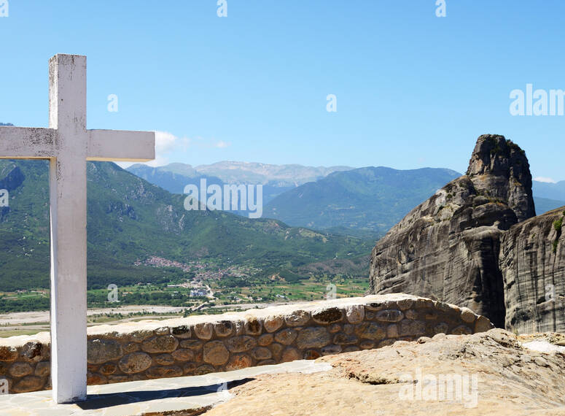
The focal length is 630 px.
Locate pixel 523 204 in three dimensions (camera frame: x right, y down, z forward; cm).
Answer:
(1653, -18, 4550)

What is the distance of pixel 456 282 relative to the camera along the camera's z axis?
3857cm

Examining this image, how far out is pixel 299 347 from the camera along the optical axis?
24.3 ft

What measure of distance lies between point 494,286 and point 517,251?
3482mm

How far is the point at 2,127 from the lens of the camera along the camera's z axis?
533 cm

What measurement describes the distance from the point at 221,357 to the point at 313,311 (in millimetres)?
1237

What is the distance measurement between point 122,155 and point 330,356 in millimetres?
3050

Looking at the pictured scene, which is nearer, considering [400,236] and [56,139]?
[56,139]

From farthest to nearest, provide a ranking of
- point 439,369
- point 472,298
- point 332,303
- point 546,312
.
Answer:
point 472,298, point 546,312, point 332,303, point 439,369

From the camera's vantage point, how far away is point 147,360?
6726 millimetres

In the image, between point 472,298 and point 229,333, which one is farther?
point 472,298

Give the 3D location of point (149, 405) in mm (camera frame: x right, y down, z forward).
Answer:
(-1162, 1728, 5386)

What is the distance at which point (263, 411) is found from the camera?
4.89 meters

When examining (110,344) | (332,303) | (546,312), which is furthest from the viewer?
(546,312)

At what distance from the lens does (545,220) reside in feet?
104

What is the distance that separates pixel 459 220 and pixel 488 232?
255 cm

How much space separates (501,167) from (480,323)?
39293mm

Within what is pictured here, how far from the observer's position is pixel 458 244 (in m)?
39.0

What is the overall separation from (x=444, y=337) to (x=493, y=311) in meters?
31.5

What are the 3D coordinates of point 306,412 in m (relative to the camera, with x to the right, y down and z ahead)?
(0.18, 1.54, 4.74)

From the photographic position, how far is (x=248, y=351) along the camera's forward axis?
7.11 meters

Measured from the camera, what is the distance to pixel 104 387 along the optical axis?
6171 millimetres
